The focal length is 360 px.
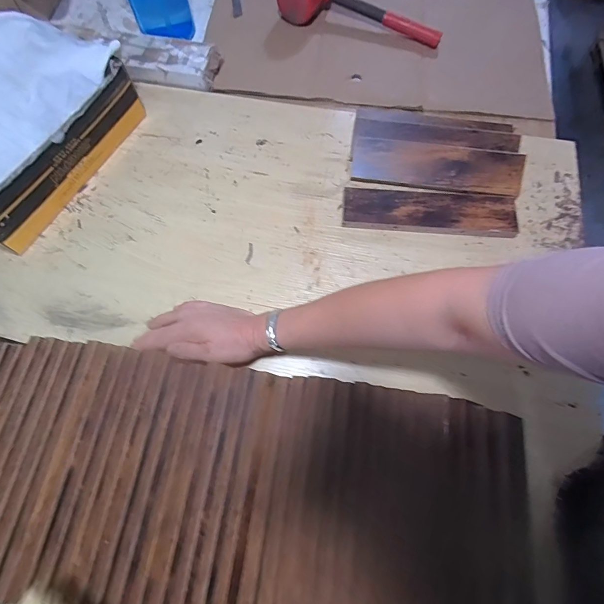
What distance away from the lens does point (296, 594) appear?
0.33 metres

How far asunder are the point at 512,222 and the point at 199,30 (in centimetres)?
71.5

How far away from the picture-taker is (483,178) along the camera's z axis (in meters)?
0.52

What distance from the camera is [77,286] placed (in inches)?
19.36

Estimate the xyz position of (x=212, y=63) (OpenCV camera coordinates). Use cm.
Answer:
(-16.0, -42.4, 63.3)

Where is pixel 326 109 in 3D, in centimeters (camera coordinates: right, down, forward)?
(4.1, -32.9, 61.0)

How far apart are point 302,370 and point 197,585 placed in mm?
236

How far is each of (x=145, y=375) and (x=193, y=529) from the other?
16.3cm

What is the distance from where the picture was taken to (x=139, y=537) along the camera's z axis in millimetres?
341

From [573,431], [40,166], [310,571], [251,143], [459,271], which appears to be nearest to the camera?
[459,271]

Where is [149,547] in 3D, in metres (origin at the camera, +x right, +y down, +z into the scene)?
(-0.147, 0.236, 0.341)

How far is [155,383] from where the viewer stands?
15.47 inches

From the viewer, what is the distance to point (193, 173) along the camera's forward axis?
1.840 feet

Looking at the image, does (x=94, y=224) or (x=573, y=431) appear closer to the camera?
(x=573, y=431)

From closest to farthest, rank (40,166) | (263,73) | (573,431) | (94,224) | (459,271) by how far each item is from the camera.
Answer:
(459,271) → (573,431) → (40,166) → (94,224) → (263,73)

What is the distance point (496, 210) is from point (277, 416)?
1.371 ft

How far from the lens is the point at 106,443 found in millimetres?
372

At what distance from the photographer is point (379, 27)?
2.274 feet

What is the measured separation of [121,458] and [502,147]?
0.64 m

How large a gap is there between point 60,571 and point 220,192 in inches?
18.98

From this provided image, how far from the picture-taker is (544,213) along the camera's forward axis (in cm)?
53.2

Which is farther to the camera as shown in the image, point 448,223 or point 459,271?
point 448,223

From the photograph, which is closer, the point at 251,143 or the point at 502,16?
the point at 251,143
